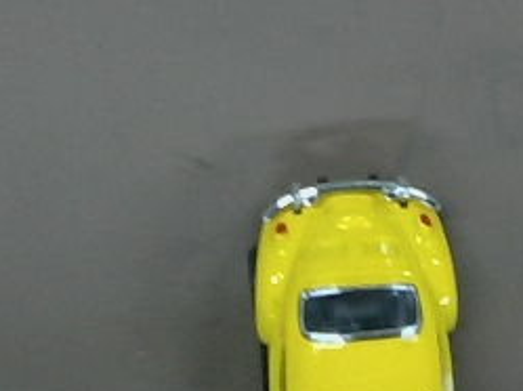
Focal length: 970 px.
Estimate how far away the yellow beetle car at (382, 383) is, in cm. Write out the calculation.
Real size ≈ 4.0 cm
Endpoints: (265, 387), (452, 381)
Apparent size = √((452 - 265)² + (387 - 381)²) = 187 px
Depth = focal length × real size / apparent size = 970 × 4.0 / 187 = 20.7 cm
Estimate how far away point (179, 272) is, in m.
0.239
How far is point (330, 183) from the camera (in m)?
0.224
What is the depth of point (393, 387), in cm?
20.0
